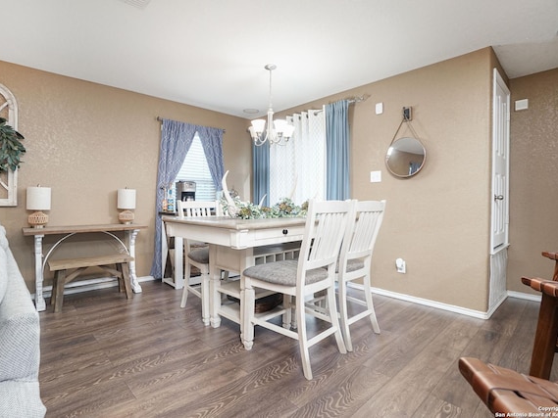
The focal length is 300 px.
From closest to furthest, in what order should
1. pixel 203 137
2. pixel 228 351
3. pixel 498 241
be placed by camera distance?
pixel 228 351, pixel 498 241, pixel 203 137

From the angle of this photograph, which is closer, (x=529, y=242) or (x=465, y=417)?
(x=465, y=417)

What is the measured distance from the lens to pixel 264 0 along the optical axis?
81.9 inches

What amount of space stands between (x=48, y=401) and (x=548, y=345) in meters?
2.30

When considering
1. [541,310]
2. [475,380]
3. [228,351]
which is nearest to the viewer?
[475,380]

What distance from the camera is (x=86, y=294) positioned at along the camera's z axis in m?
3.22

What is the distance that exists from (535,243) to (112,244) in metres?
4.70

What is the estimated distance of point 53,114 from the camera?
3.13 m

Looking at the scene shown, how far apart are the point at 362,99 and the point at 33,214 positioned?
3.77 metres

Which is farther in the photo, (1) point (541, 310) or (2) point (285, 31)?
(2) point (285, 31)

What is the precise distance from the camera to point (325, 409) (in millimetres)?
1484

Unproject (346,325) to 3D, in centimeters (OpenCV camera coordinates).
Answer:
(46, 81, 209)

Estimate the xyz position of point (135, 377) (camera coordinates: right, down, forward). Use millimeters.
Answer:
(-836, 982, 1700)

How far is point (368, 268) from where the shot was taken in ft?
7.70

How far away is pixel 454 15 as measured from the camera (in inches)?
90.0

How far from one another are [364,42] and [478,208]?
1.80 metres

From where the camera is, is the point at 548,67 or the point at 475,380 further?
the point at 548,67

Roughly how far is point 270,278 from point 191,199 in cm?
252

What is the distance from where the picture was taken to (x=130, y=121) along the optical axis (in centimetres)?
369

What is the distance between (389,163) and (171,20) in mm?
2505

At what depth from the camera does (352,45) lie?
2697mm

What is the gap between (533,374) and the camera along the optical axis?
4.20 ft

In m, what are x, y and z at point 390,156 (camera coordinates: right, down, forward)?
(1.22, -0.58, 3.32)
